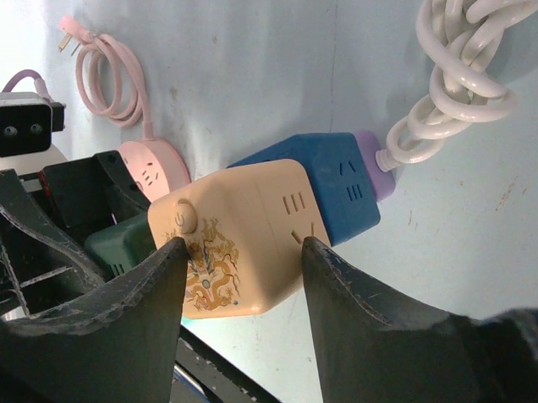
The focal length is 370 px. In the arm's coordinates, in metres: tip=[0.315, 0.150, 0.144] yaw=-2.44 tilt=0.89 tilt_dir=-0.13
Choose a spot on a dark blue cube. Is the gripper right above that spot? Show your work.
Dark blue cube: pixel (326, 151)
Spot straight below the gripper: (244, 244)
Gap right in the picture: about 0.000 m
Gap up in the picture: about 0.030 m
Picture right, in the arm's axes = (cos(yaw), sin(yaw)) = (cos(-2.44), sin(-2.44)) = (-0.764, -0.645)
Picture up, in the arm's axes = (-sin(yaw), cos(yaw)) = (0.645, -0.764)
Move = gap right * picture right + gap up * picture up = 0.000 * (-0.764, -0.645) + 0.030 * (0.645, -0.764) = (0.019, -0.023) m
Goal = tip + move = (0.315, 0.150) + (0.019, -0.023) = (0.334, 0.127) m
Distance to move = sqrt(0.019^2 + (-0.023)^2) = 0.030 m
Lined up (within 0.02 m)? 0.030 >= 0.02, so no
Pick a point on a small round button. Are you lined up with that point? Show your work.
Small round button: pixel (183, 210)
Spot straight below the gripper: (244, 244)
Gap right in the picture: about -0.017 m
Gap up in the picture: about 0.016 m
Picture right, in the arm's axes = (cos(yaw), sin(yaw)) = (cos(-2.44), sin(-2.44)) = (-0.764, -0.645)
Picture up, in the arm's axes = (-sin(yaw), cos(yaw)) = (0.645, -0.764)
Move = gap right * picture right + gap up * picture up = -0.017 * (-0.764, -0.645) + 0.016 * (0.645, -0.764) = (0.023, -0.001) m
Goal = tip + move = (0.315, 0.150) + (0.023, -0.001) = (0.338, 0.149) m
Distance to move = sqrt(0.023^2 + (-0.001)^2) = 0.023 m
Lined up (within 0.02 m)? 0.023 >= 0.02, so no
